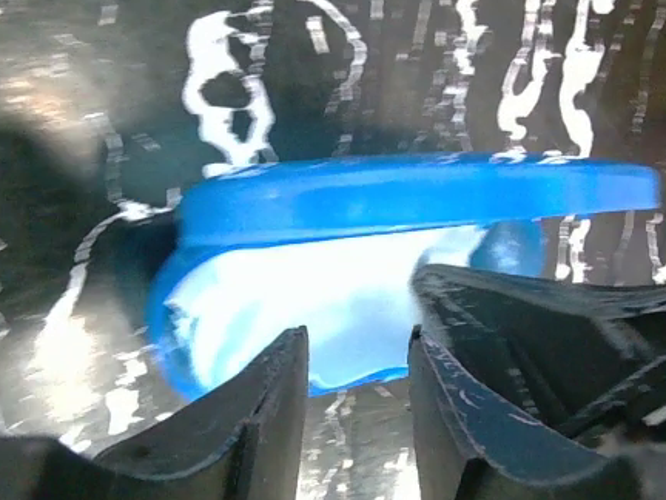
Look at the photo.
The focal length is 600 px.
Would you say the spot at 489,130 or the spot at 372,125 is farther from the camera?
The spot at 489,130.
Which is at less depth: the spot at 110,104 or the spot at 329,102?
The spot at 110,104.
depth of the spot at 393,462
A rough figure will do.
Roughly 26 cm.
